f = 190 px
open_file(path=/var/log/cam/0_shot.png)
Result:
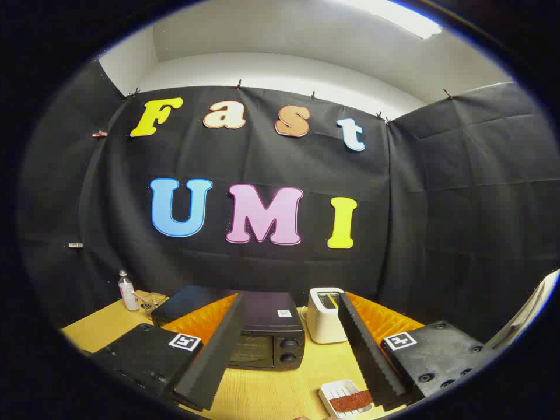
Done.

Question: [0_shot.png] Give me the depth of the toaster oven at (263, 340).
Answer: The toaster oven at (263, 340) has a depth from the camera of 27.3 centimeters.

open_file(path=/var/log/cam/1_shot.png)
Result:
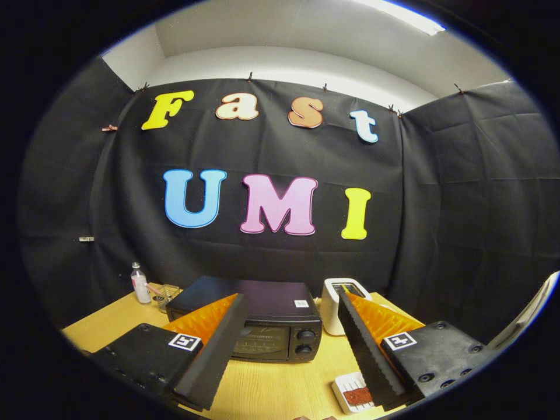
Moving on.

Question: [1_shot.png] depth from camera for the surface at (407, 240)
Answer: The surface at (407, 240) appears at a camera distance of 93.7 centimeters.

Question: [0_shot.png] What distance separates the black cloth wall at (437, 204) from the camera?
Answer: From where the picture was taken, the black cloth wall at (437, 204) is about 75.8 centimeters away.

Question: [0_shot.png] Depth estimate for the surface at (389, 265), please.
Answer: The distance between the camera and the surface at (389, 265) comes out to 94.8 centimeters.

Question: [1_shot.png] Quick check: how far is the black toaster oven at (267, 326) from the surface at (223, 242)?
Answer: Straight-line distance, the black toaster oven at (267, 326) to the surface at (223, 242): 61.5 centimeters.

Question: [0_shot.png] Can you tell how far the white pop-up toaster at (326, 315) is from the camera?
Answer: Seen from the camera, the white pop-up toaster at (326, 315) lies at a depth of 43.4 centimeters.

